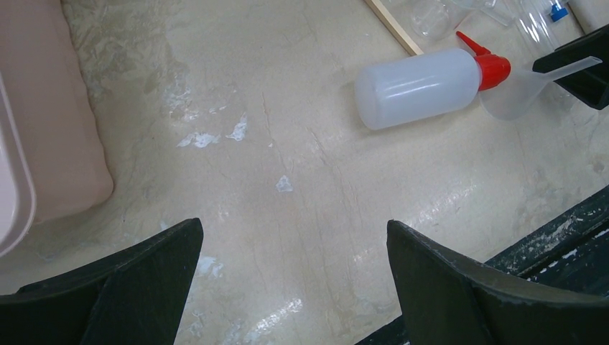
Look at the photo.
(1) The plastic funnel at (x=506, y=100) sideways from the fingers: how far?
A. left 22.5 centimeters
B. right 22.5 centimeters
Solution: B
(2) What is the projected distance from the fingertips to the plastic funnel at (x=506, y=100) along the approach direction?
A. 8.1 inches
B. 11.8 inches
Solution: A
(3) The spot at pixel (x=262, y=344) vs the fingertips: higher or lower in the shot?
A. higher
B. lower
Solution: B
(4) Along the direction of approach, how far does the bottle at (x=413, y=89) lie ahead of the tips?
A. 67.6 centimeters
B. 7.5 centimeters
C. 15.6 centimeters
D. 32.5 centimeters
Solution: C
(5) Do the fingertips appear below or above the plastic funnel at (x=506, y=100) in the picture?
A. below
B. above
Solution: A
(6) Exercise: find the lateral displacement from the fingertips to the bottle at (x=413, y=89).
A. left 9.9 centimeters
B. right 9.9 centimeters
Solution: B
